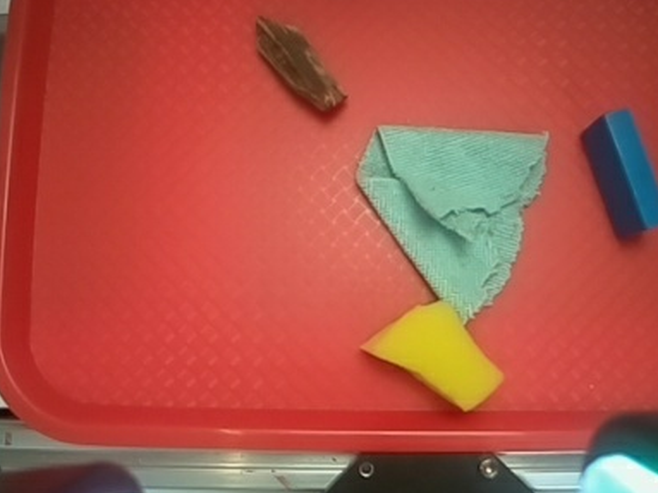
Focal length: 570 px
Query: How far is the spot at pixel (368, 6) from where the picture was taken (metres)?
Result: 0.317
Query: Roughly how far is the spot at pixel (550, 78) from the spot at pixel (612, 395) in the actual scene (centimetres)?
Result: 17.2
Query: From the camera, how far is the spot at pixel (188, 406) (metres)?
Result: 0.289
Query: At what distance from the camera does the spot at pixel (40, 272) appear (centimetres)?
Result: 30.5
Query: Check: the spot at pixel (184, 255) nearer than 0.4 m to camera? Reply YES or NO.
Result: YES
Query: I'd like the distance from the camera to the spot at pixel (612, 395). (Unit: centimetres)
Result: 27.3
